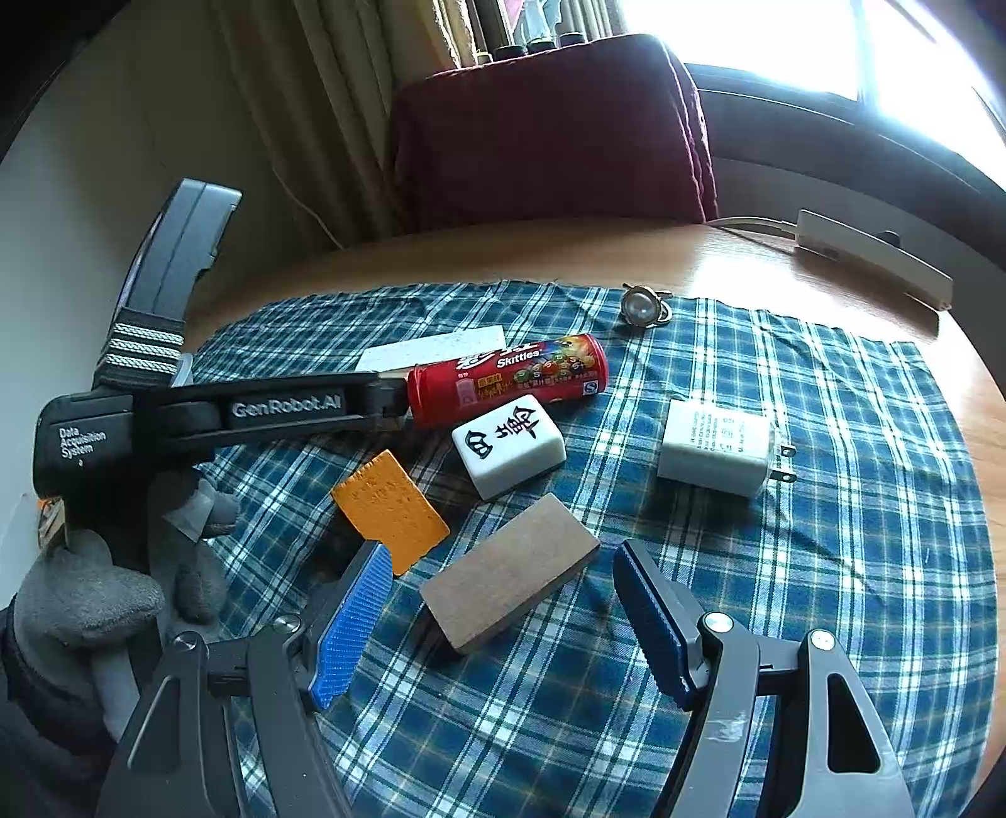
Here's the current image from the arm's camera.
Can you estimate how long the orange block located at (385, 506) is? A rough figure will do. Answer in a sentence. That's around 4 centimeters.
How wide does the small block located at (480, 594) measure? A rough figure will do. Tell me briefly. Close to 3 centimeters.
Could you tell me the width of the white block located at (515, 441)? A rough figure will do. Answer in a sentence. That'd be about 4 centimeters.
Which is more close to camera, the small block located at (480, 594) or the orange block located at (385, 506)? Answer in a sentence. The small block is the nearer one.
